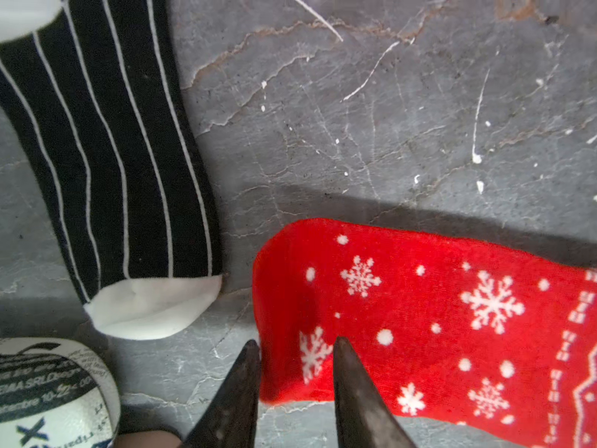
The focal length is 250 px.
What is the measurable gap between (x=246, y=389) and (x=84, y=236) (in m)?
0.099

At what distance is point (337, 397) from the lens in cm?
8.9

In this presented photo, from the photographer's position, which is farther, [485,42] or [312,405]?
[312,405]

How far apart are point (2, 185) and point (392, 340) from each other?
0.200 meters

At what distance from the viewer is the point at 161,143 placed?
0.110 metres

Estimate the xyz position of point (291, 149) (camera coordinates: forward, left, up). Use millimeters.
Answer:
(117, 3, 33)

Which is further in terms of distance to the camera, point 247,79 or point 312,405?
point 312,405

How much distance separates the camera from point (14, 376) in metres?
0.101

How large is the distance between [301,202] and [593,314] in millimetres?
136

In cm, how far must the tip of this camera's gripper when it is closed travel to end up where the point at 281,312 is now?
1.8

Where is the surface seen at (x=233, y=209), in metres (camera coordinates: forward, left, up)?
(0.122, 0.032, 0.007)

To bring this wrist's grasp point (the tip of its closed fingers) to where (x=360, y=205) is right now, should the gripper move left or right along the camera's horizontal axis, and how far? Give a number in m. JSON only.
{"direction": "right", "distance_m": 0.031}

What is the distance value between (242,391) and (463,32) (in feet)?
0.509

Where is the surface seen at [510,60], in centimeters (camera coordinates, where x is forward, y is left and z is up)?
(10.9, -9.4, 6.8)

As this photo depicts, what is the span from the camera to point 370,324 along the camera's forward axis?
0.112 meters

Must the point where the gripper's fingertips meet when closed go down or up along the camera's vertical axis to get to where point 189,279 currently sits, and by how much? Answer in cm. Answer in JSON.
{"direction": "up", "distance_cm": 2.4}

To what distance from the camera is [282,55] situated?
0.110m

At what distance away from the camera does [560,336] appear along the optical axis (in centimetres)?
11.4

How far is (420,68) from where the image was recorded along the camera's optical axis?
4.35 inches

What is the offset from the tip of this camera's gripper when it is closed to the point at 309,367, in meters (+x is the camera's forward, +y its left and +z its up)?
(0.010, -0.005, -0.009)

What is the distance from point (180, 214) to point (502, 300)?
0.148 meters

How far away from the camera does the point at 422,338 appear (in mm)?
114

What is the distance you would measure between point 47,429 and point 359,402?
125 mm

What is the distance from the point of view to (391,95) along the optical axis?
112 millimetres
